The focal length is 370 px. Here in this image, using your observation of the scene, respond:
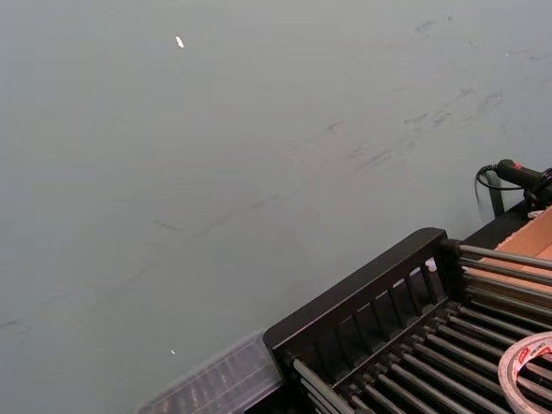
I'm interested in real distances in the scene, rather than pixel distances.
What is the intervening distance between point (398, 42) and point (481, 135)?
0.230 metres

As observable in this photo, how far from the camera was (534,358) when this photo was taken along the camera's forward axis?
0.983 ft

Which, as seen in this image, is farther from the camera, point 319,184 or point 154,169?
point 319,184

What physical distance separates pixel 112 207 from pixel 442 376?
0.388 m

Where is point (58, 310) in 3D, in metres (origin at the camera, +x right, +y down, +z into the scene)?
(-0.256, 0.122, 0.433)

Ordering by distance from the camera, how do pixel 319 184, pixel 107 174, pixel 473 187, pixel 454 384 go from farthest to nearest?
pixel 473 187 → pixel 319 184 → pixel 107 174 → pixel 454 384

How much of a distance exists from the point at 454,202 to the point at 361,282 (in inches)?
11.62

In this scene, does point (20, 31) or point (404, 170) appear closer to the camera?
point (20, 31)

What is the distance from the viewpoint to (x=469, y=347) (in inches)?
14.73

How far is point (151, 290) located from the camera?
461 millimetres

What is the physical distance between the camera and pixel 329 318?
15.58 inches

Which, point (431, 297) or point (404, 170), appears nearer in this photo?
point (431, 297)

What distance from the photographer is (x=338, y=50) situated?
45.4cm

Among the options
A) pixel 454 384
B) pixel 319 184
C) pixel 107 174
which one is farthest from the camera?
pixel 319 184

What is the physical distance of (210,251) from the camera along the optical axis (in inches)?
18.67

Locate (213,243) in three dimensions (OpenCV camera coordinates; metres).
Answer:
(-0.079, 0.046, 0.472)

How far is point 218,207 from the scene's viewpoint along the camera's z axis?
18.16 inches

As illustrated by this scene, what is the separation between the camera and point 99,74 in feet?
1.228

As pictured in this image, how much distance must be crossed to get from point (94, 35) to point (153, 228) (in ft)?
0.701

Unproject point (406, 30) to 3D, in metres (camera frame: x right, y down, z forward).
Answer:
(0.172, -0.234, 0.486)

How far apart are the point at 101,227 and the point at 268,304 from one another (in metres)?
0.241

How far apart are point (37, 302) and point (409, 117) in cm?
53.4

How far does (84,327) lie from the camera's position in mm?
446
